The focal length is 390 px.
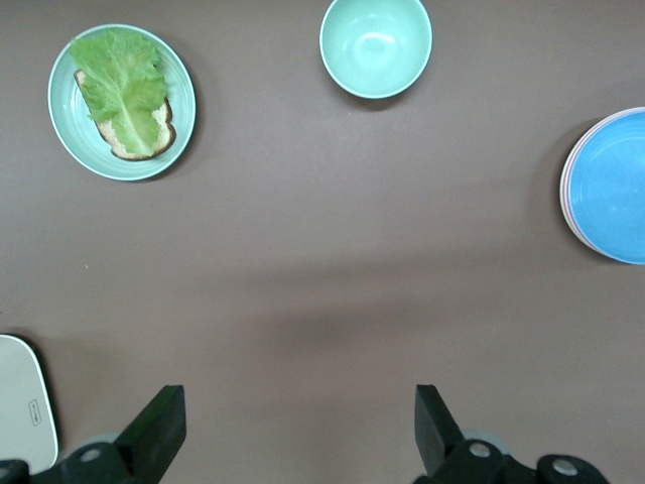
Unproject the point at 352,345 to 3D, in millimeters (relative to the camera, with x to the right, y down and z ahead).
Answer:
(39, 147, 579)

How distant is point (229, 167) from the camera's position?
54.7cm

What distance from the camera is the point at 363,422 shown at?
23.56 inches

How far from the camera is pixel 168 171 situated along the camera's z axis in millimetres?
551

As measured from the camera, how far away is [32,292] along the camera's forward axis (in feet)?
1.930

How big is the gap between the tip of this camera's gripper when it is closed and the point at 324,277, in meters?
0.400

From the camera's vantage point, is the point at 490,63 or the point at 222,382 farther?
the point at 222,382

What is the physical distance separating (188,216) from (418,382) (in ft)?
1.372

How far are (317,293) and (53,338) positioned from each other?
0.417 m

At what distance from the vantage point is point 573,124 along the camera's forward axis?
52.1cm

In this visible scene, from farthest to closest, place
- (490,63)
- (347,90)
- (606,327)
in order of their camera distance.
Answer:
(606,327)
(490,63)
(347,90)

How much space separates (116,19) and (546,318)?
732 mm

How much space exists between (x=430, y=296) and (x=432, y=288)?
1.2 cm

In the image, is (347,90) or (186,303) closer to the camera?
(347,90)

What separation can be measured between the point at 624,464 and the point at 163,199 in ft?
2.607

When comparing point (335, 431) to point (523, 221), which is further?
point (335, 431)

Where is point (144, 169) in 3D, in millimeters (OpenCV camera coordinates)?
(-252, -106, 541)

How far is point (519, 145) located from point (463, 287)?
0.689 ft

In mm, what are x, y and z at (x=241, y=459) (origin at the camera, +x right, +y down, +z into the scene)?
(-134, 338, 617)

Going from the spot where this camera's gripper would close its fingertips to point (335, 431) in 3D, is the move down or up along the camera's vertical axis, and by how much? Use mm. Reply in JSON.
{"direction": "down", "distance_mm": 224}

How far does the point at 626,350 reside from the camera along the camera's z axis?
56.6 centimetres

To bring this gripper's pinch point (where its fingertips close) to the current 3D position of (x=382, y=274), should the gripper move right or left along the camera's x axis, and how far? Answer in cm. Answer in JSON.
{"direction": "right", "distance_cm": 9.2}

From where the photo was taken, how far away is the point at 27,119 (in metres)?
0.549

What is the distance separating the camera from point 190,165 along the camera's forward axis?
549 millimetres

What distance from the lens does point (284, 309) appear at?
0.574 meters

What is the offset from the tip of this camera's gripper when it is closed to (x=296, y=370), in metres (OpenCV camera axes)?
(-0.033, 0.125, 0.425)

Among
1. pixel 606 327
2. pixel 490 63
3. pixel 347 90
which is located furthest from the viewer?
pixel 606 327
